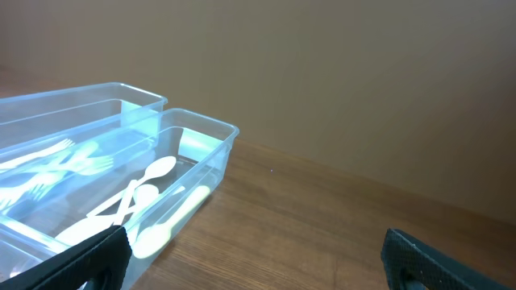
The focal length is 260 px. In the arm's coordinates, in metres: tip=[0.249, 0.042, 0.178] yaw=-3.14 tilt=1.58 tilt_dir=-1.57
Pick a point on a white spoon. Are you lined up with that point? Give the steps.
White spoon: pixel (155, 237)
Going straight down, the gripper lands: below the picture
Offset right in the picture ~ -0.074 m
Offset up in the picture ~ 0.135 m
Picture right, in the arm's axes = (cos(yaw), sin(yaw)) = (cos(-3.14), sin(-3.14)) = (-1.000, -0.002)
Picture up, in the arm's axes = (-sin(yaw), cos(yaw)) = (0.002, -1.000)
Move = offset right * picture right + offset up * picture up = -0.074 * (-1.000, -0.002) + 0.135 * (0.002, -1.000) = (0.074, -0.135) m
Goal = tip + move = (0.249, 0.042) + (0.074, -0.135) = (0.323, -0.093) m
Length of the move = sqrt(0.074**2 + (-0.135)**2) = 0.154 m
Lined up (within 0.02 m)? 0.154 >= 0.02, so no
